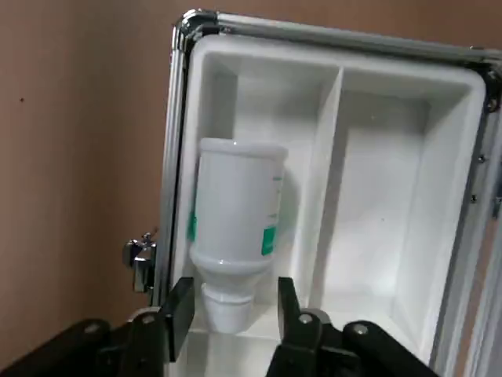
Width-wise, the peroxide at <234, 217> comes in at 4.3 cm.
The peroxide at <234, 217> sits 14.3 cm from the camera.
